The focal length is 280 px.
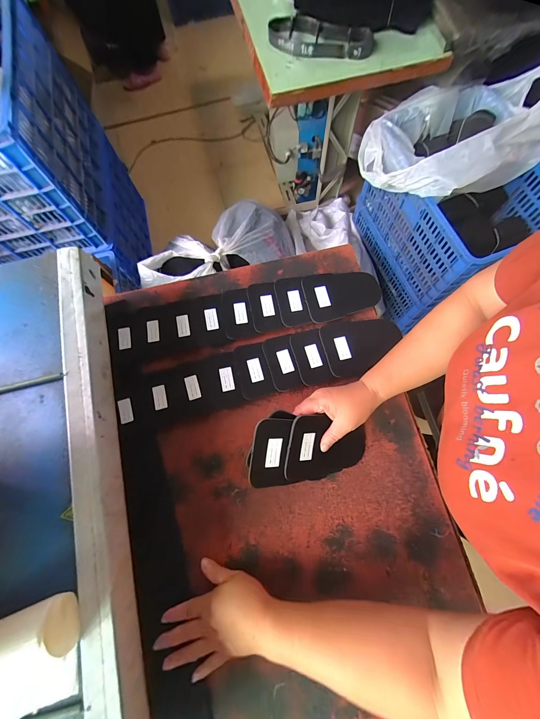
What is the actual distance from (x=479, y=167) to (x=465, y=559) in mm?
934

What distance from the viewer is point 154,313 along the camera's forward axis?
0.51 meters

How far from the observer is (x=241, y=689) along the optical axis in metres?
0.37

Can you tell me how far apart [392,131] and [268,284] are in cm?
79.0

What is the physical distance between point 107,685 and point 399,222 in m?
1.26

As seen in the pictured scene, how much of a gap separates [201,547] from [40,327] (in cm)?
38.4

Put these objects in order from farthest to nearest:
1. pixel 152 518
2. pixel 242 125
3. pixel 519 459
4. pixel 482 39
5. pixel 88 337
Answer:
pixel 242 125, pixel 482 39, pixel 152 518, pixel 88 337, pixel 519 459

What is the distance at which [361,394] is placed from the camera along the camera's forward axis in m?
0.40

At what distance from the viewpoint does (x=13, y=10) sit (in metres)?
0.80

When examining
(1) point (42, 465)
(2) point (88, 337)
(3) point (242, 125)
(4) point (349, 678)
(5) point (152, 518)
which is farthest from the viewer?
(3) point (242, 125)

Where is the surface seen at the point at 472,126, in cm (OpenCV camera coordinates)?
(66.2, -75.8, 90.7)

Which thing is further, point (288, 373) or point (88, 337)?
point (288, 373)

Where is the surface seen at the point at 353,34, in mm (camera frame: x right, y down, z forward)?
(212, -816, 718)

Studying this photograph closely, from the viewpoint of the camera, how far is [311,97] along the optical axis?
79.2cm

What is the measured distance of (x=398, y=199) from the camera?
962mm

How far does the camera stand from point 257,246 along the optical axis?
1114mm

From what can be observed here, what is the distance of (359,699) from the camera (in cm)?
27.7

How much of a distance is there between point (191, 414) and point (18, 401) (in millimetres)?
216

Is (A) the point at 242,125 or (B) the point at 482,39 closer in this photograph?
(B) the point at 482,39

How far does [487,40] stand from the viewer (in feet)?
2.42

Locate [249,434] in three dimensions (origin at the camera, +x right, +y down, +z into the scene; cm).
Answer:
(-3.2, 12.3, 45.4)

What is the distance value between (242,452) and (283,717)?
0.34 meters

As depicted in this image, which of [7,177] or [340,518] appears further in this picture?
[7,177]
